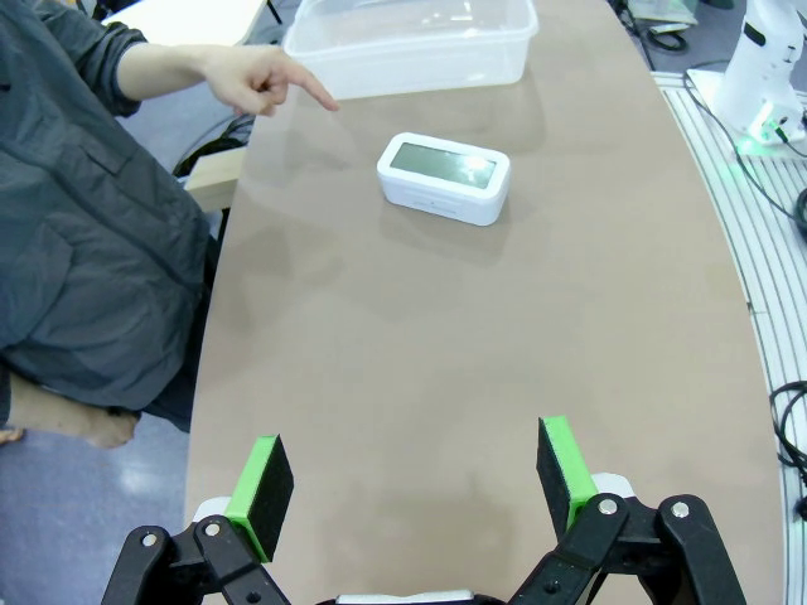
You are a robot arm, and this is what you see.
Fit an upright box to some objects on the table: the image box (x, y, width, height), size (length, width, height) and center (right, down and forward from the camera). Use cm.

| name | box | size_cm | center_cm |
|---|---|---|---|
| white digital clock | [377, 132, 134, 94] | [13.9, 7.7, 4.7] | [4.6, -13.1, 48.6] |

